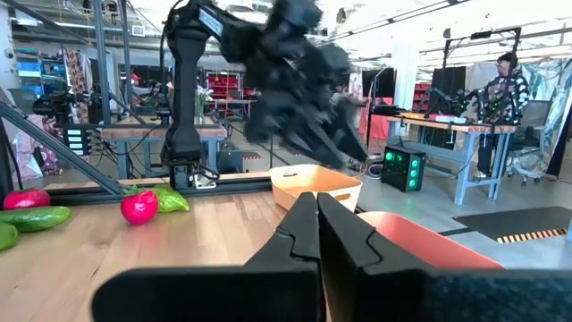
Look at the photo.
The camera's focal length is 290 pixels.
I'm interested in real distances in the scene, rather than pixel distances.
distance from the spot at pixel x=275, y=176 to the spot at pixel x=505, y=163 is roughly 12.9ft
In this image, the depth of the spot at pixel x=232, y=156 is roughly 9.7ft.
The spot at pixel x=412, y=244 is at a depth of 1.4ft.
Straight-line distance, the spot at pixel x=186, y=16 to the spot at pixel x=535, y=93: 16.3ft.
